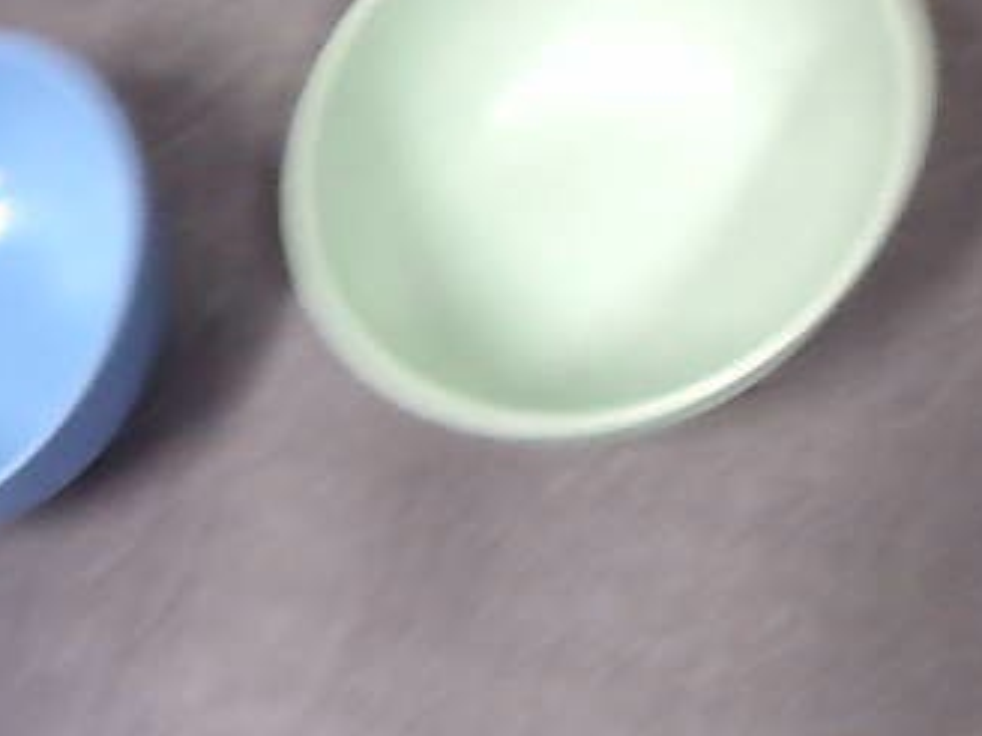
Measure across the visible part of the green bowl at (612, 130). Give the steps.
Actual size: about 13.9 cm
Edge pixels: (288, 146), (923, 146)
Size in pixels = 923 - 288 = 635 px
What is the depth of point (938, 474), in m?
0.304
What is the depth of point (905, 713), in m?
0.295
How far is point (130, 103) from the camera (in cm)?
40.9
